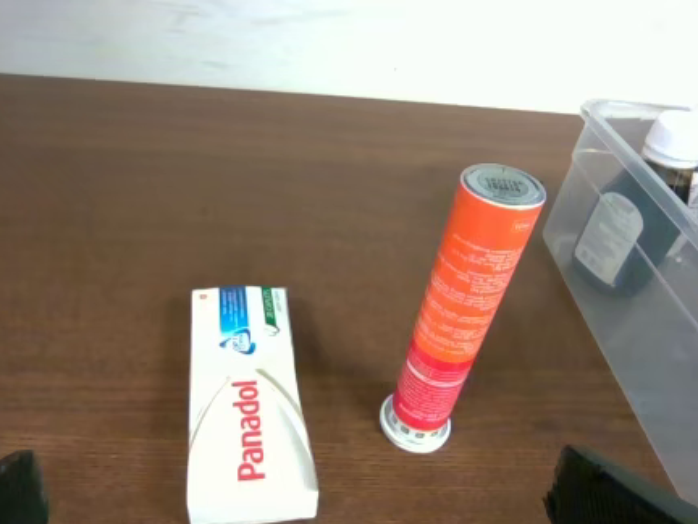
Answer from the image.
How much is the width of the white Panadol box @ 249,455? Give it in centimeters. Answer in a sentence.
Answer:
The real width of the white Panadol box @ 249,455 is roughly 4.7 cm.
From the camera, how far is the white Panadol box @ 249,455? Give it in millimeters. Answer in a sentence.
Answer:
The white Panadol box @ 249,455 lies at roughly 211 mm from the camera.
